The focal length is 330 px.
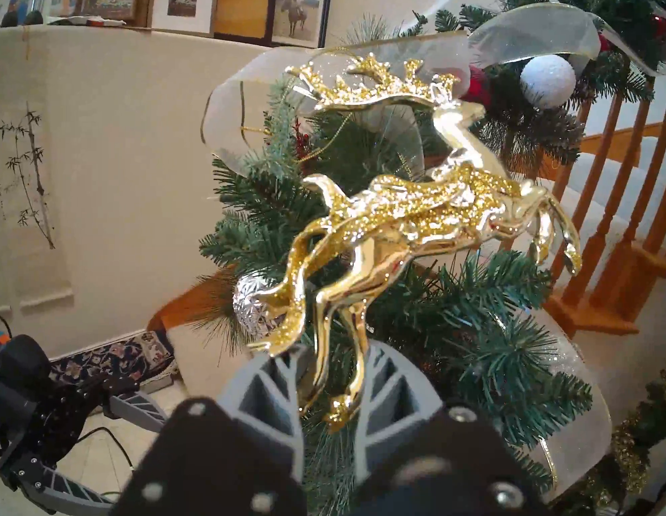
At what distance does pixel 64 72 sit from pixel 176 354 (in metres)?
1.26

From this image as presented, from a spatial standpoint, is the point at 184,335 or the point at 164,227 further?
the point at 184,335

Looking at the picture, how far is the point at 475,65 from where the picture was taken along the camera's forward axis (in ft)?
1.23

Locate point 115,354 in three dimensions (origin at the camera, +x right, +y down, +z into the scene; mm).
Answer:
(-1039, 463, 1440)

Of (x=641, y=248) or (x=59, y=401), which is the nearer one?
(x=59, y=401)

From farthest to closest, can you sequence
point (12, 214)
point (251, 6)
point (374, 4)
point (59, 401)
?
point (374, 4), point (251, 6), point (12, 214), point (59, 401)

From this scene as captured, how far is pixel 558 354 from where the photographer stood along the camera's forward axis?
0.23m

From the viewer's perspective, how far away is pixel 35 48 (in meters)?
0.85

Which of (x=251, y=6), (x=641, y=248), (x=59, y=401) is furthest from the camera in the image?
(x=251, y=6)

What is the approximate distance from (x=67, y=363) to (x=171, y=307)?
55.3cm

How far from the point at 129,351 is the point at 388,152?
165.5cm

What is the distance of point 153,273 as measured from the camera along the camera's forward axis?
1523 millimetres

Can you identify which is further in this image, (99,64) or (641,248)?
(99,64)

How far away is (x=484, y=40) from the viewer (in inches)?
13.50

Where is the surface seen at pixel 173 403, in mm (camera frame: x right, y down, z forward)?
(-737, 678, 1427)

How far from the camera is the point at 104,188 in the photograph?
1.22 metres

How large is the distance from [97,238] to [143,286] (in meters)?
0.33

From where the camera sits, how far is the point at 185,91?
124.7 cm

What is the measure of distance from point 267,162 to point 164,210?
4.478 feet

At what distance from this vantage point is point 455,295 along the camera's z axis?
21.7cm

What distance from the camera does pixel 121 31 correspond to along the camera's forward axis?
3.358 feet

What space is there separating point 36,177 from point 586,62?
159.0cm

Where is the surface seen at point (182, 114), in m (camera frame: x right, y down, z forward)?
(-0.621, -0.593, 1.278)
